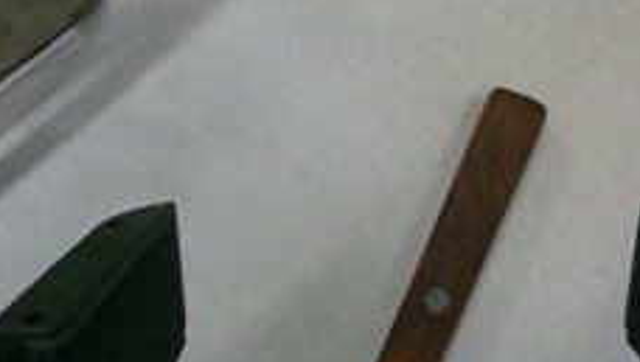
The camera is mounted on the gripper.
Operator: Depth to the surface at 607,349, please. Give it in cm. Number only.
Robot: 15.0
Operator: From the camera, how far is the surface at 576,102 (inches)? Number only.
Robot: 6.7
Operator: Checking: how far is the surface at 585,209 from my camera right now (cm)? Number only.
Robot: 16.1
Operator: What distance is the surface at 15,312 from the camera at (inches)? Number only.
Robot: 2.7
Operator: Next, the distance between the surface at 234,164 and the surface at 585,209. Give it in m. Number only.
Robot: 0.096
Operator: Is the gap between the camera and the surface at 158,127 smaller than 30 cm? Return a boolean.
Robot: true
